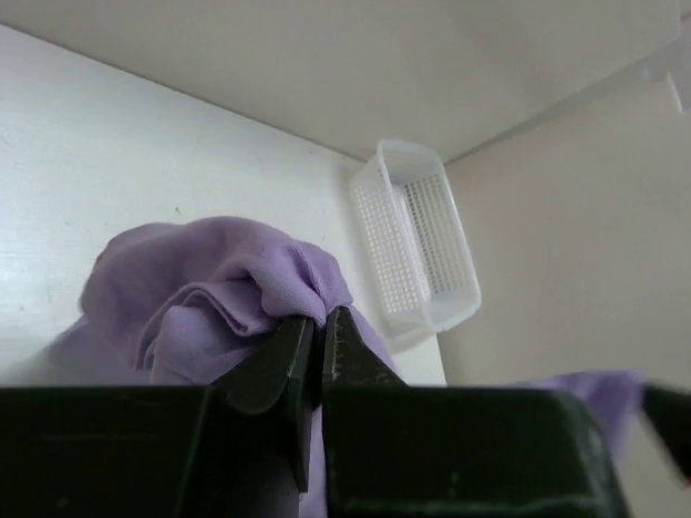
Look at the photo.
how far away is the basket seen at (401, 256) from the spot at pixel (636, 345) 43.1 cm
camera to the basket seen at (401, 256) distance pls 73.2 cm
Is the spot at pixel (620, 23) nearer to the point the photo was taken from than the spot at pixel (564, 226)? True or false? true
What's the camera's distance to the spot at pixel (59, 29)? 44.9 cm
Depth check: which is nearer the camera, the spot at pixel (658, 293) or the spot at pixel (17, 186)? the spot at pixel (17, 186)
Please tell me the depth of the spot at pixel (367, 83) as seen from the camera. 65.0 cm
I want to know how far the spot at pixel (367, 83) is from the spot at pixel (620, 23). 38.7 cm
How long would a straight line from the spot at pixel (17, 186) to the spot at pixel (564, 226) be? 83.4 cm
